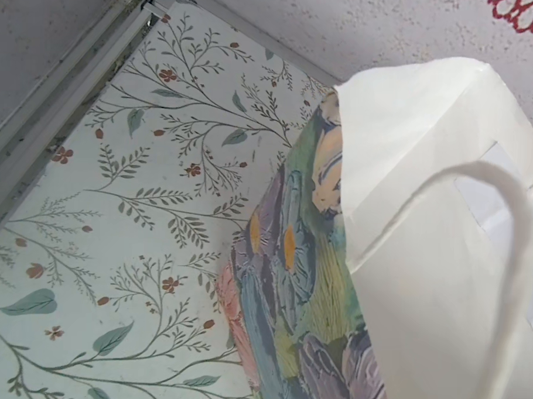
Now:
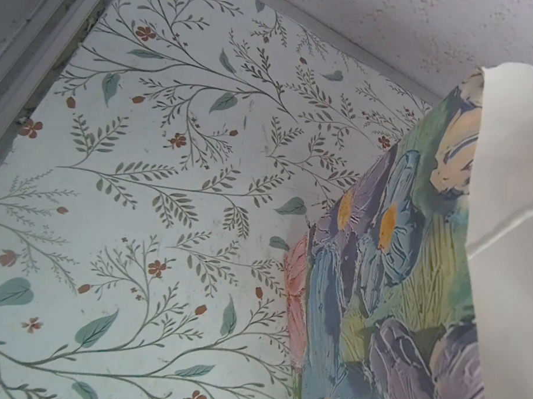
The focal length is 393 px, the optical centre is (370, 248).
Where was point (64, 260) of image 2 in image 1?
[86, 274]
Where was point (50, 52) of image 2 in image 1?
[81, 89]
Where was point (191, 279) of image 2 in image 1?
[200, 295]
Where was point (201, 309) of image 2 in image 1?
[209, 323]
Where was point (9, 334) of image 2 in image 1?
[32, 340]
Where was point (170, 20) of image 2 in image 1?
[190, 64]
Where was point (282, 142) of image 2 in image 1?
hidden
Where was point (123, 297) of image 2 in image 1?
[139, 310]
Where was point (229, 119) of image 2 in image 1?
[240, 152]
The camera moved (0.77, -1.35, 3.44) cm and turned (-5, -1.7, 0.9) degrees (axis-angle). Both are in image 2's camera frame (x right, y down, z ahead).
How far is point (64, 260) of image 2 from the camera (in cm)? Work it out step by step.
Same point in image 1: (86, 274)
Lens distortion: small
With the camera's turn undone = (86, 274) rotated by (5, 1.7, -0.9) degrees = (104, 244)
Disparity in x = 104 - 64 = 40 px
Pixels from centre = 104 - 370 = -266 px
Depth = (focal length · move right - pixels from centre · move ahead) / disparity = (393 · 0.77 - (-266) · 3.44) / 40 = (302.61 - (-915.04)) / 40 = 1217.65 / 40 = 30.4 cm
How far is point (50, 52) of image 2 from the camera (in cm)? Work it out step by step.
Same point in image 1: (81, 89)
Lens distortion: small, but non-square pixels can throw off triangulation
Estimated depth ≈ 34.8 cm
